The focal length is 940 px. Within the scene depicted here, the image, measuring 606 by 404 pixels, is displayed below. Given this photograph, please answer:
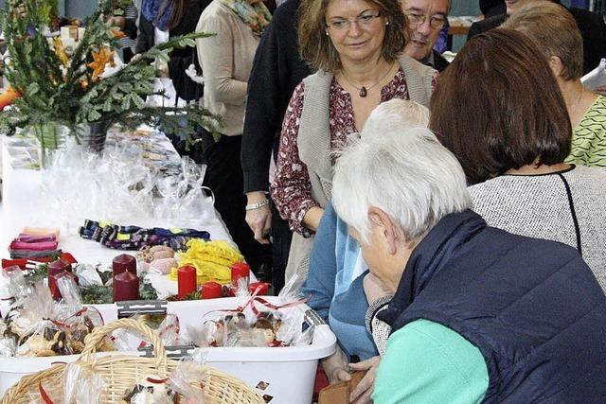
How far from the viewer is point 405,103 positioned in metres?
2.39

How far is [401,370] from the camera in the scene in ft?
4.38

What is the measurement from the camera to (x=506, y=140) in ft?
5.87

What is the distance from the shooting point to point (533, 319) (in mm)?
1349

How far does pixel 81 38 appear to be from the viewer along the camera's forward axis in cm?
358

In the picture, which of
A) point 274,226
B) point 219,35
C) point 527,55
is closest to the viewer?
point 527,55

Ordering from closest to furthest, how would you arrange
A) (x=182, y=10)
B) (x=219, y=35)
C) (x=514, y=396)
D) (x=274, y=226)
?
(x=514, y=396) < (x=274, y=226) < (x=219, y=35) < (x=182, y=10)

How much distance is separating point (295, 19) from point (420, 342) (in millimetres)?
2156

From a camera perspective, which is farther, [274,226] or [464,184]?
[274,226]

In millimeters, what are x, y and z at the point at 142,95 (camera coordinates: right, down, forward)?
(-613, -409, 3590)

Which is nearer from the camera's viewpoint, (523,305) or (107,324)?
(523,305)

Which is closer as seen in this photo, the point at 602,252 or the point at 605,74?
the point at 602,252

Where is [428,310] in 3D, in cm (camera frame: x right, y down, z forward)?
(18, 16, 134)

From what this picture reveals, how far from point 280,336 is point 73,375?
1.76 feet

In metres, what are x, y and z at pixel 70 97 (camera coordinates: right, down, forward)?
(-0.86, -0.39, 3.49)

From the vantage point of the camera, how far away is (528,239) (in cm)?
152

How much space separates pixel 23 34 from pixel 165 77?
9.47 feet

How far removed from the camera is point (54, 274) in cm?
227

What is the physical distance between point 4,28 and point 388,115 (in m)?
1.84

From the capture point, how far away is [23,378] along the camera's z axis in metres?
1.72

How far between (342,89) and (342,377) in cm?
99

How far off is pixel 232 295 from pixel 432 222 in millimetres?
965

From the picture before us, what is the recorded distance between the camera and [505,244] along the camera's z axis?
4.83 feet
